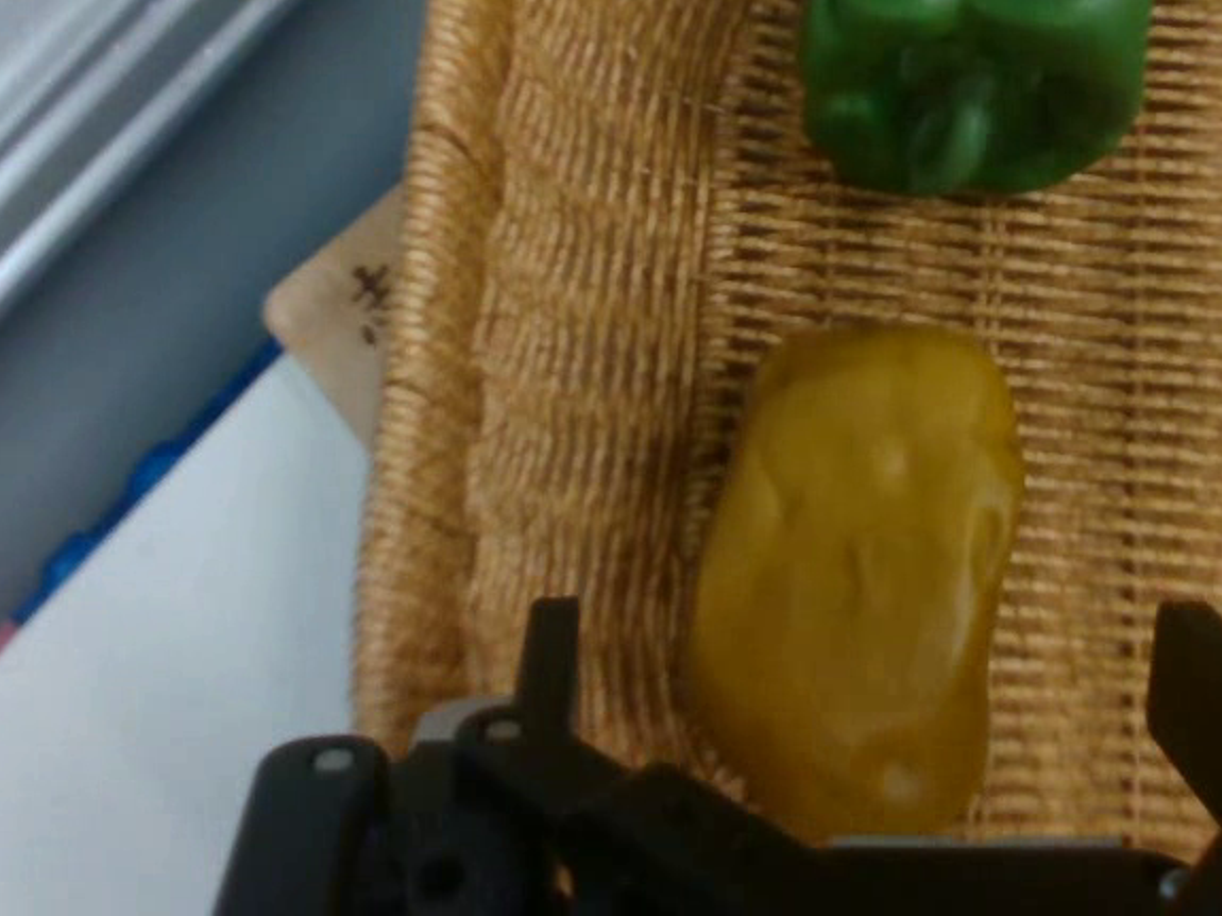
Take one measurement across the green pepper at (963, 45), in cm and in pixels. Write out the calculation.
Actual size ≈ 5.8 cm
Opposite edges: (802, 45), (1146, 45)
Size in the image = 1146 − 802 = 344 px
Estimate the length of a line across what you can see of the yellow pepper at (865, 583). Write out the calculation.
Actual size ≈ 5.0 cm
Opposite edges: (697, 559), (998, 602)
Size in the image = √((998 − 697)² + (602 − 559)²) = 304 px
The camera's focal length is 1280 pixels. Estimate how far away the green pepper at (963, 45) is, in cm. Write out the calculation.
Depth = focal length × actual size / size in the image = 1280 × 5.8 / 344 = 21.6 cm
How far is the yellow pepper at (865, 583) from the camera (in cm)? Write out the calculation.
Depth = focal length × actual size / size in the image = 1280 × 5.0 / 304 = 21.1 cm
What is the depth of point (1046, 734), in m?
0.24
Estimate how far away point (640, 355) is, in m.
0.26
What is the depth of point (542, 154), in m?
0.26
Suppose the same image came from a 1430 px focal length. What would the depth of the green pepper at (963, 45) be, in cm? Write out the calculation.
Depth = focal length × actual size / size in the image = 1430 × 5.8 / 344 = 24.1 cm
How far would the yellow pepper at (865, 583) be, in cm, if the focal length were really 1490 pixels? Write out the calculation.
Depth = focal length × actual size / size in the image = 1490 × 5.0 / 304 = 24.5 cm
